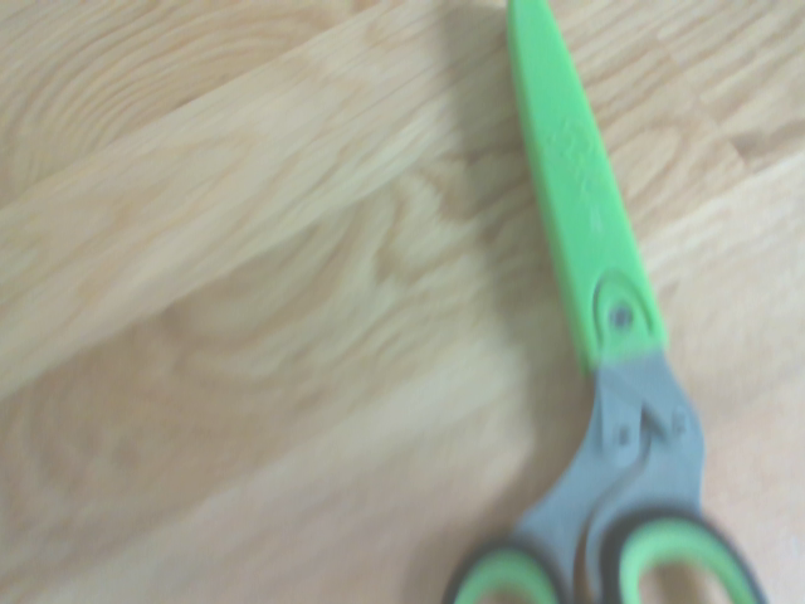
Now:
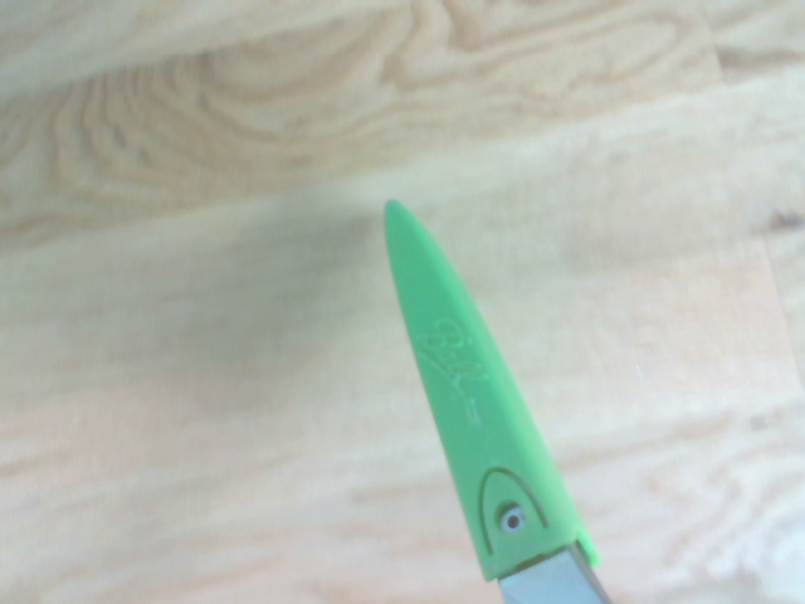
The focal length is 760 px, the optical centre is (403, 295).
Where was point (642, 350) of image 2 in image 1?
[783, 510]
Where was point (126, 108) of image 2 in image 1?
[92, 402]
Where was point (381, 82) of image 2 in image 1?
[381, 286]
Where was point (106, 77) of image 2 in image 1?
[60, 372]
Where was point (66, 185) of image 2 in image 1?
[39, 516]
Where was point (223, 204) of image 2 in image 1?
[234, 481]
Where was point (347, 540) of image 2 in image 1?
out of view
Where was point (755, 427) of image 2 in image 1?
out of view
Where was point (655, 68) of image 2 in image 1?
[677, 187]
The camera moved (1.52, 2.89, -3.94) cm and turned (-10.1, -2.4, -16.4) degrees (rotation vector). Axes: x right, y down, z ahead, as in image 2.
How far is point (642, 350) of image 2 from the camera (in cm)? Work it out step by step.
Match in image 1: (783, 510)
Lens distortion: small
Corrected for the turn = (783, 510) rotated by (10.1, 2.4, 16.4) degrees = (749, 474)
Shift in y = 474 - 350 = 124 px
Pixels from centre = 474 - 295 = 179 px
Depth = (focal length · move down - pixels from centre · move ahead) / shift = (760 · 2.89 - 179 · (-3.94)) / 124 = (2196.4 - (-705.26)) / 124 = 2901.66 / 124 = 23.4 cm
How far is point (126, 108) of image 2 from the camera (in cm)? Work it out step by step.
Match in image 1: (92, 402)
Lens distortion: small
Corrected for the turn = (92, 402) rotated by (10.1, 2.4, 16.4) degrees = (130, 182)
Shift in y = 182 - 108 = 74 px
Pixels from centre = 182 - 295 = -113 px
Depth = (focal length · move down - pixels from centre · move ahead) / shift = (760 · 2.89 - (-113) · (-3.94)) / 74 = (2196.4 - 445.22) / 74 = 1751.18 / 74 = 23.7 cm
